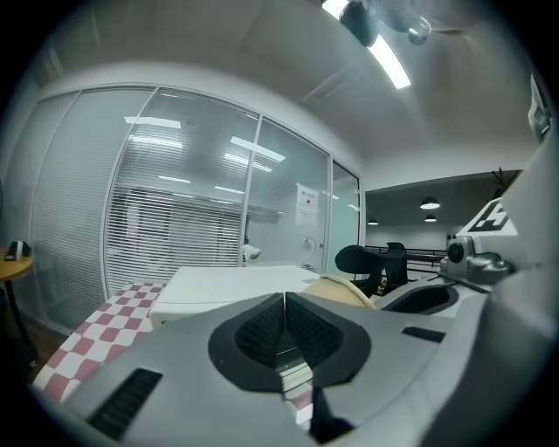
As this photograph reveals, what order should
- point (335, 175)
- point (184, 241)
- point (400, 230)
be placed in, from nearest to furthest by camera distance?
point (184, 241) < point (335, 175) < point (400, 230)

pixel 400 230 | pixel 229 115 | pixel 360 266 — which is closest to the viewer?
pixel 360 266

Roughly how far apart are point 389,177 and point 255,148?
2.170m

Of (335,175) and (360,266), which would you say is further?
(335,175)

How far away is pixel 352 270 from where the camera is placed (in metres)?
0.487

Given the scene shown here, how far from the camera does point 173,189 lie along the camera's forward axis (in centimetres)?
76.9

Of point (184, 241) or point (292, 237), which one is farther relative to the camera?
point (292, 237)

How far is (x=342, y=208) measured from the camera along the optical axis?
72.07 inches

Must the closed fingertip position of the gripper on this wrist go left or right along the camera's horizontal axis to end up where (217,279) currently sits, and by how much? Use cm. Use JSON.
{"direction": "left", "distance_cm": 16.0}

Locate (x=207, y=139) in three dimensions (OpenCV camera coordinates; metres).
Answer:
(-0.595, -0.698, 0.886)

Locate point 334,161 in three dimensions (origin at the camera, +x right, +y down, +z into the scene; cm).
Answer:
(79.8, -92.8, 173.6)

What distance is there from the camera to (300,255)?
4.408 ft

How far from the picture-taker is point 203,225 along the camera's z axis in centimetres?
87.9

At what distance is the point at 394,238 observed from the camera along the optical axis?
4.396 metres

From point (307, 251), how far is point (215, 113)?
64.58 inches

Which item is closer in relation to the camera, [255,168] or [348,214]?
[255,168]

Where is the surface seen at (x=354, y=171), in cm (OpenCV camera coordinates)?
(126.1, -90.6, 199.1)

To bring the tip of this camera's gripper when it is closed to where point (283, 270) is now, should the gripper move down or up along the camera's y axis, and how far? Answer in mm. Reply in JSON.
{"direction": "down", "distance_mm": 108}

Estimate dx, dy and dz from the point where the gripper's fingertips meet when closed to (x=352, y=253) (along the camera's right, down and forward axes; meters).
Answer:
(0.274, 0.061, 0.362)

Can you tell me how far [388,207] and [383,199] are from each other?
2.142 feet

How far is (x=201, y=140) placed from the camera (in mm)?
860

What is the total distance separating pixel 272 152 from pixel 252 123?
356 millimetres

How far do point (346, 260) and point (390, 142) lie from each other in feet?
8.829

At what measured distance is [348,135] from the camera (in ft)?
6.641

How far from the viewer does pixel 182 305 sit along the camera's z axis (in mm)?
155

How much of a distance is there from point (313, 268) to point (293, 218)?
2.054 feet

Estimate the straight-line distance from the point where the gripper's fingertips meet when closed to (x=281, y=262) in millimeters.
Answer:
1148
